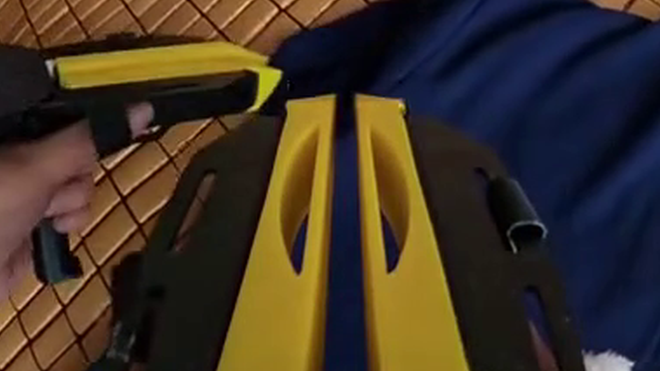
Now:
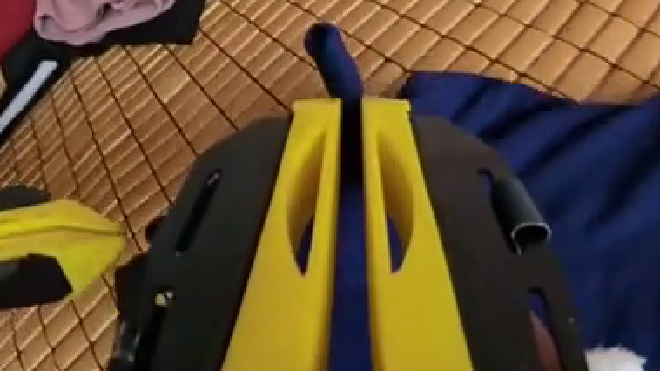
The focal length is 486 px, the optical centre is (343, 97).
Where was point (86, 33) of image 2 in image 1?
out of view
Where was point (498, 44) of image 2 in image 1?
out of view
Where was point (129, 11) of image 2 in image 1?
out of view
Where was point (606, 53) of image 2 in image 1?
out of view
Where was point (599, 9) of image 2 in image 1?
out of view
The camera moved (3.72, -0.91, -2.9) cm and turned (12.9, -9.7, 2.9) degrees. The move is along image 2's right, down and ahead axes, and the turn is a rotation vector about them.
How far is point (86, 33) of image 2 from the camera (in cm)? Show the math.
In image 1: out of view, so can't triangulate
Depth ≈ 57.4 cm
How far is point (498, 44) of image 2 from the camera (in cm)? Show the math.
In image 1: out of view, so can't triangulate
Depth ≈ 35.2 cm
